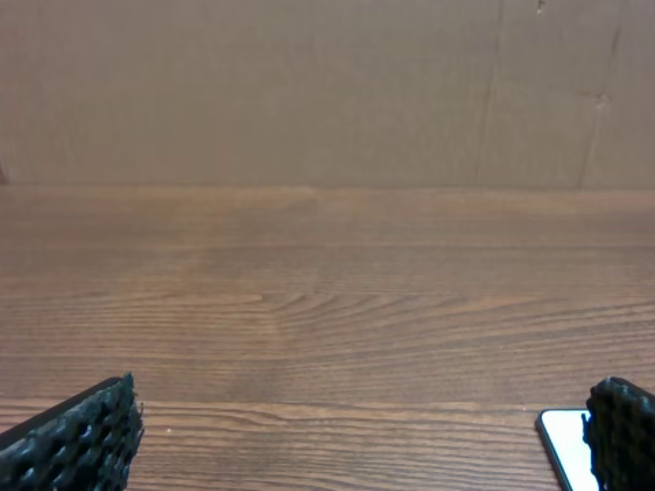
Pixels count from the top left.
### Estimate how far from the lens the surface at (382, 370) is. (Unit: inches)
12.8 inches

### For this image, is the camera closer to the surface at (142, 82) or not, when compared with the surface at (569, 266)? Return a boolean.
False

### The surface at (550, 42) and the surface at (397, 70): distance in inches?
7.4 inches

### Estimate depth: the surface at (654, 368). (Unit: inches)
12.4 inches

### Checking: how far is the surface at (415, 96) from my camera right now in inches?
22.2 inches

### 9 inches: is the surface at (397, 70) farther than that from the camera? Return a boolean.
True

